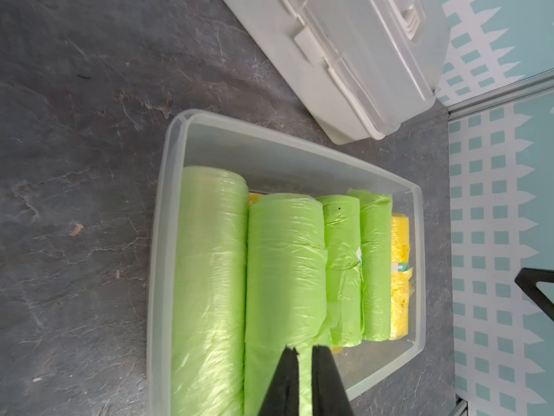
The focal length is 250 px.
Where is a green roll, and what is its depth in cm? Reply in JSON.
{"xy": [208, 315], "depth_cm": 13.9}
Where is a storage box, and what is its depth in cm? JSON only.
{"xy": [221, 135], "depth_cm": 15.7}
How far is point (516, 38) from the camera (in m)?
0.488
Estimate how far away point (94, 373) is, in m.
0.178
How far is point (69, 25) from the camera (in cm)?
17.8
